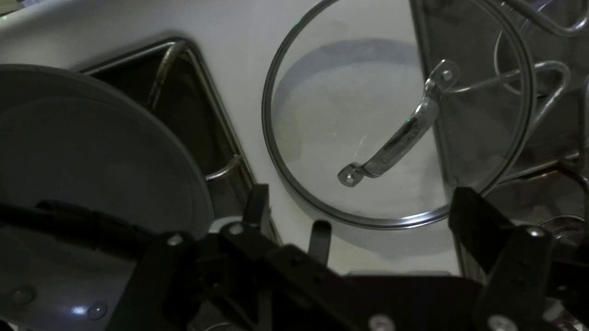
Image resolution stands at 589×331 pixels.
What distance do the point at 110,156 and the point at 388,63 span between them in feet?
0.77

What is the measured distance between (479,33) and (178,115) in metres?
0.26

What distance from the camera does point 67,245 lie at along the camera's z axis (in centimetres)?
28.6

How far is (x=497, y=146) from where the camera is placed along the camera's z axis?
0.32 meters

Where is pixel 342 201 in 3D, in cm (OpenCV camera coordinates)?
(4.6, 3.4, 33.2)

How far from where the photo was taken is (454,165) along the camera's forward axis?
0.33 m

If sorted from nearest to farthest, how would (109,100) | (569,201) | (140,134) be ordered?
(109,100) < (140,134) < (569,201)

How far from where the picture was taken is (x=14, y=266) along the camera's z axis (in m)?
0.27

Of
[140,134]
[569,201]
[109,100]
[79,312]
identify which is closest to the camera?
[109,100]

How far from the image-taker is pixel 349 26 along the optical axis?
0.27m

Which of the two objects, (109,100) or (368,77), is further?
(368,77)

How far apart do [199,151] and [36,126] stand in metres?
0.12

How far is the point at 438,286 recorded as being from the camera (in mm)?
89

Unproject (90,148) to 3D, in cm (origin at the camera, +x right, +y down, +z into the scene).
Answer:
(-15.3, -1.4, 25.2)

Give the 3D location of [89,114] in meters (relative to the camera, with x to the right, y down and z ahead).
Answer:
(-0.145, -0.037, 0.237)

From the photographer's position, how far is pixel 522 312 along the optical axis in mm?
74

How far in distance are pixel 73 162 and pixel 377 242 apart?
0.930 ft

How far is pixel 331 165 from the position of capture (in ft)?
1.04

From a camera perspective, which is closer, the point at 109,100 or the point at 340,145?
the point at 109,100

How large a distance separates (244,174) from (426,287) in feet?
0.79

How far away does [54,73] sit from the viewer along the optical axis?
189 mm

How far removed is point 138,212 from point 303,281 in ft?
0.77

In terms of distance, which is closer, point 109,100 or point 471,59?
point 109,100
